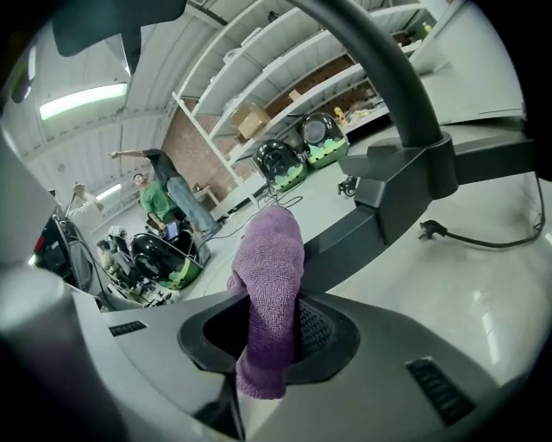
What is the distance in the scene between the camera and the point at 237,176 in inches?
61.23

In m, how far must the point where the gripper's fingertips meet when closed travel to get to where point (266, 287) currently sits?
0.026

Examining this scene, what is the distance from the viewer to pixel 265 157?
91.5 centimetres

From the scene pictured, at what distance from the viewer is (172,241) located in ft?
2.203

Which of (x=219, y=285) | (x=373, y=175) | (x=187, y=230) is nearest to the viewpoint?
(x=373, y=175)

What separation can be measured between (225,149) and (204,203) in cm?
148.4

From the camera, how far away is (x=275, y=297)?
0.079 m

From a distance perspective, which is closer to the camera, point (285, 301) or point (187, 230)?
point (285, 301)

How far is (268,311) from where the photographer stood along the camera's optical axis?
7.8 cm

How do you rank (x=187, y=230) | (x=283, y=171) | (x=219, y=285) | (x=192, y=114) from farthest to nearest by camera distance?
1. (x=192, y=114)
2. (x=283, y=171)
3. (x=187, y=230)
4. (x=219, y=285)

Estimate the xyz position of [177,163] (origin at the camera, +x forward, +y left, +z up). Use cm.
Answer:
(256.4, 231.1, 141.1)

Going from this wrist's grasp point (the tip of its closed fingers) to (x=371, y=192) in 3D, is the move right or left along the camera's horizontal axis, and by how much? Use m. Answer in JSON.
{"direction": "right", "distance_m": 0.092}

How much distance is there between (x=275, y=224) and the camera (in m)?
0.113

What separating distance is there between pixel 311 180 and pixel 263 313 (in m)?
0.888

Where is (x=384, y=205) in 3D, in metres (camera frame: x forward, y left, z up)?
(0.088, -0.091, 0.014)

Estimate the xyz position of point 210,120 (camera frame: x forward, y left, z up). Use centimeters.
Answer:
(179.0, 109.9, 176.6)

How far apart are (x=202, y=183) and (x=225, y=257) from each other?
263.0 centimetres

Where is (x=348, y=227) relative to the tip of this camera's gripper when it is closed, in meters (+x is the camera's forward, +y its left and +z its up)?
(0.001, -0.074, 0.048)

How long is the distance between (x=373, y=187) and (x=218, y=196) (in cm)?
295.8

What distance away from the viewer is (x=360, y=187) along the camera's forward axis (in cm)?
11.1

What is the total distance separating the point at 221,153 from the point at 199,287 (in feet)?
4.897

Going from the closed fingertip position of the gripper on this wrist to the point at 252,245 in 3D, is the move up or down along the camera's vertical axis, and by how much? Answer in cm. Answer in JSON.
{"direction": "up", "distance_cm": 3.4}

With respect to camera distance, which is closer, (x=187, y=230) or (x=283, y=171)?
(x=187, y=230)

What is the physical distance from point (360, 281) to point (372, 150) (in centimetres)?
21.1

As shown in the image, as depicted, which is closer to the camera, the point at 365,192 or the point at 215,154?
the point at 365,192

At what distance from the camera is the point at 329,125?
752mm

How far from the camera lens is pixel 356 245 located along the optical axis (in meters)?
0.106
